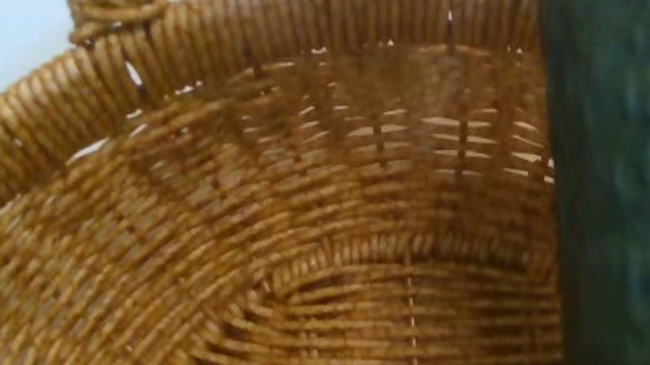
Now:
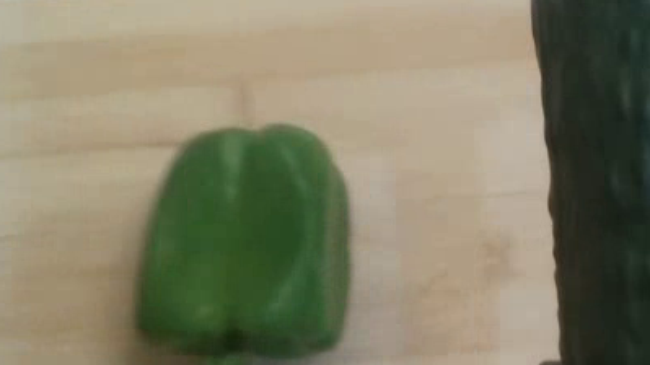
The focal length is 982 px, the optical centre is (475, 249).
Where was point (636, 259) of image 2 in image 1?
moved
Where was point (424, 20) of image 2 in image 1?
out of view
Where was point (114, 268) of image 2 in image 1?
out of view
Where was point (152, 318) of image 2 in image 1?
out of view
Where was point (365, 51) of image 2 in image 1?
out of view
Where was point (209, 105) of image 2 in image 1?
out of view
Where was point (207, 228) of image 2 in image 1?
out of view
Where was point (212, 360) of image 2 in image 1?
out of view
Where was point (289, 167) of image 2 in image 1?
out of view
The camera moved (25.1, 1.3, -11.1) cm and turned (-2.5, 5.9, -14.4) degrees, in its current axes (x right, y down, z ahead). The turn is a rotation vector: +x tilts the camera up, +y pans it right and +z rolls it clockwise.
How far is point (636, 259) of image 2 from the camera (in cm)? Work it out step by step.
Same point in image 1: it moved, so can't triangulate
Depth by eye ≈ 14.0 cm
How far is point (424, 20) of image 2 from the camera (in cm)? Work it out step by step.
Same point in image 1: out of view, so can't triangulate
Depth by eye ≈ 41.4 cm
